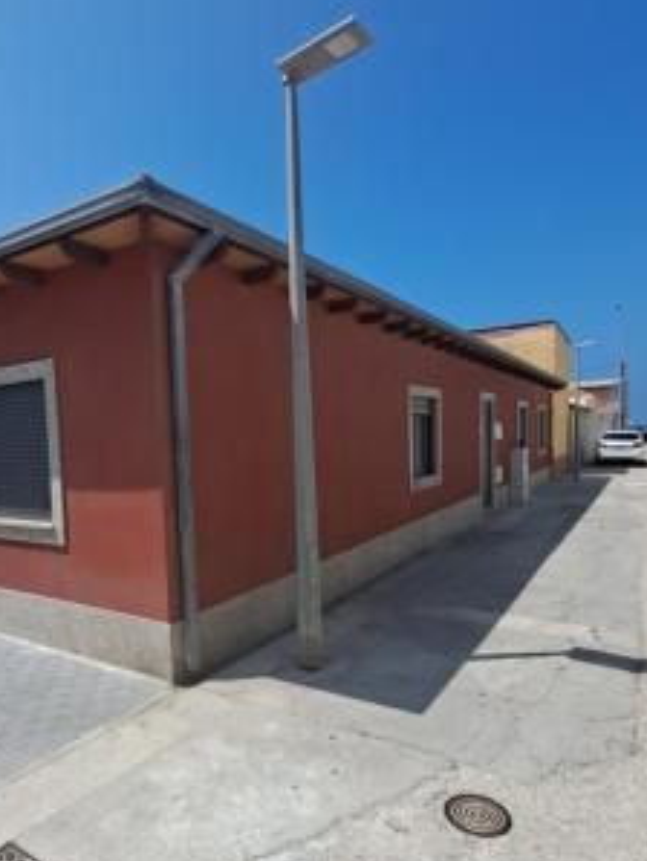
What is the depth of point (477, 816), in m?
2.707
